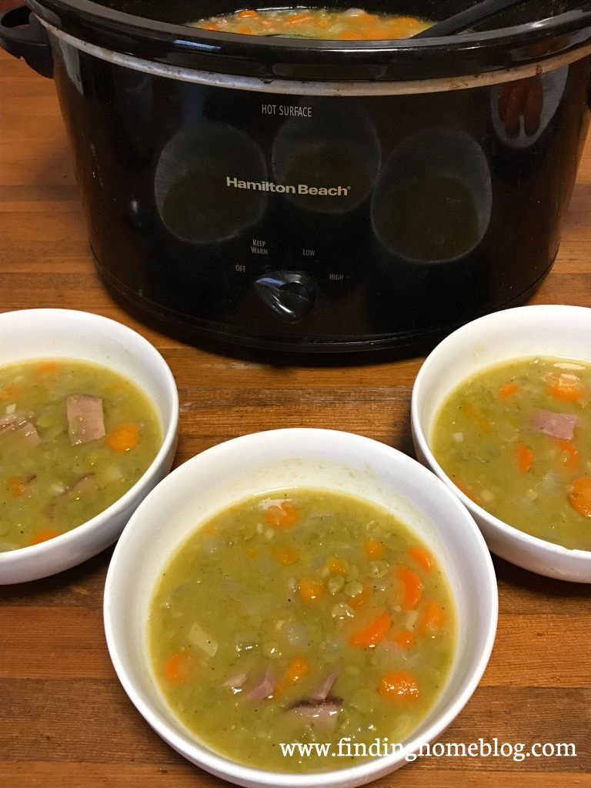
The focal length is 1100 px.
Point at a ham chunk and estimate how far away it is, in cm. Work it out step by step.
Location: (319, 712)
Edge pixels: (288, 712), (340, 709)
Size in pixels = √((340 − 288)² + (712 − 709)²) = 52 px
Actual size ≈ 2.3 cm
Distance from the camera = focal length × actual size ÷ size in pixels = 1100 × 2.3 ÷ 52 = 48.7 cm
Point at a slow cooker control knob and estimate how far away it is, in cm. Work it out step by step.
Location: (287, 294)
Edge pixels: (255, 282), (313, 303)
Size in pixels = √((313 − 255)² + (303 − 282)²) = 62 px
Actual size ≈ 3.4 cm
Distance from the camera = focal length × actual size ÷ size in pixels = 1100 × 3.4 ÷ 62 = 60.3 cm
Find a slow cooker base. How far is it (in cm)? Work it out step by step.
Location: (292, 345)
Edge pixels: (108, 291), (522, 303)
Size in pixels = √((522 − 108)² + (303 − 291)²) = 414 px
Actual size ≈ 25.1 cm
Distance from the camera = focal length × actual size ÷ size in pixels = 1100 × 25.1 ÷ 414 = 66.7 cm
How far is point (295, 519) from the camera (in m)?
0.575
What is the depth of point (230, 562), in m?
0.553
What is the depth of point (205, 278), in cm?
63.7
